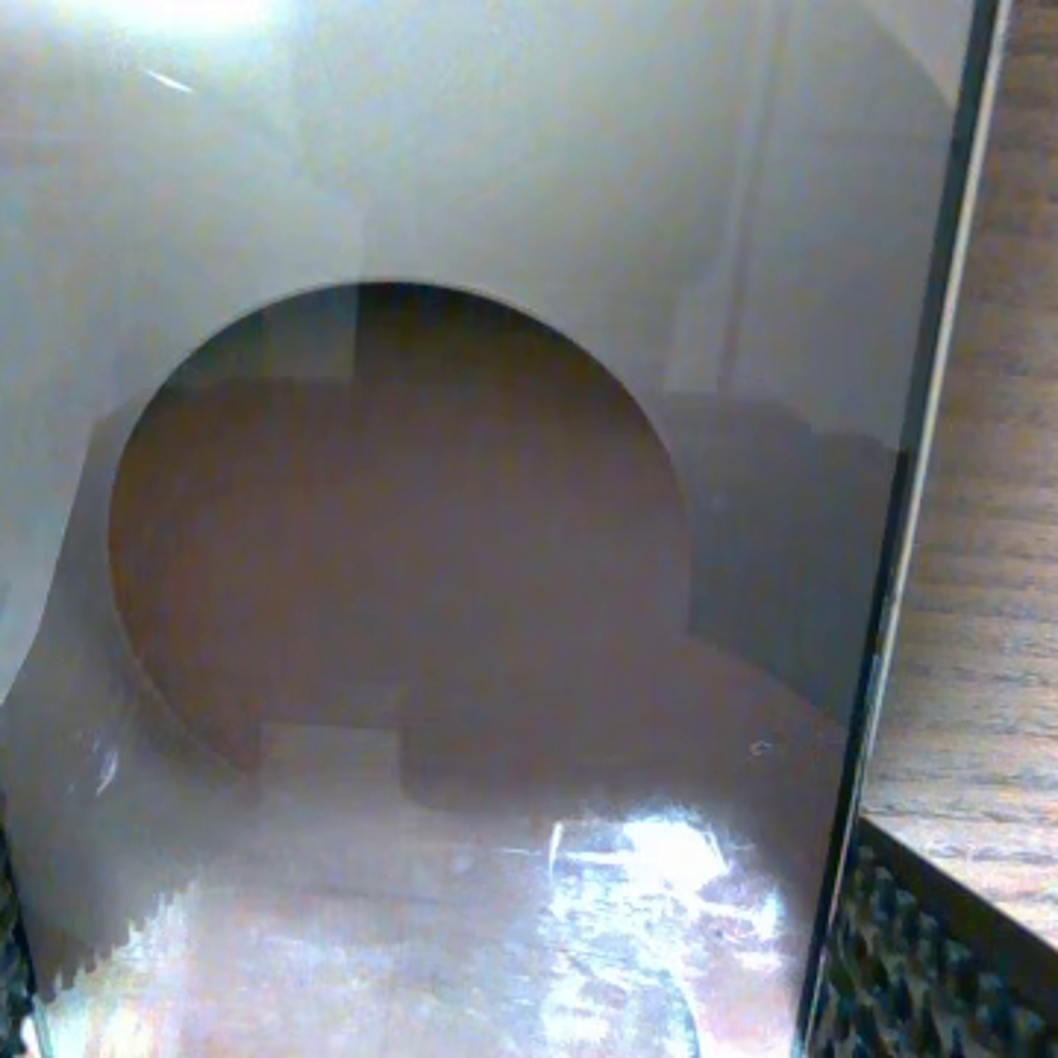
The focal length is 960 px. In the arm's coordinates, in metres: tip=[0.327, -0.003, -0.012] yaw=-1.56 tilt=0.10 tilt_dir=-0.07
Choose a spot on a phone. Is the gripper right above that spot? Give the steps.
Phone: at (407, 307)
Where the gripper would land: (433, 868)
Error right in the image ≈ -0.002 m
Error up in the image ≈ 0.056 m
Image right, in the arm's axes = (cos(yaw), sin(yaw)) = (cos(-1.56), sin(-1.56)) = (0.011, -1.000)
Image up, in the arm's axes = (-sin(yaw), cos(yaw)) = (1.000, 0.011)
Move = error right × image right + error up × image up = -0.002 × (0.011, -1.000) + 0.056 × (1.000, 0.011) = (0.056, 0.003) m
New position = tip + move = (0.327, -0.003) + (0.056, 0.003) = (0.383, 0.000) m
Distance to move = √(0.056² + 0.003²) = 0.056 m
Lined up (within 0.02 m)? 0.056 ≥ 0.02, so no
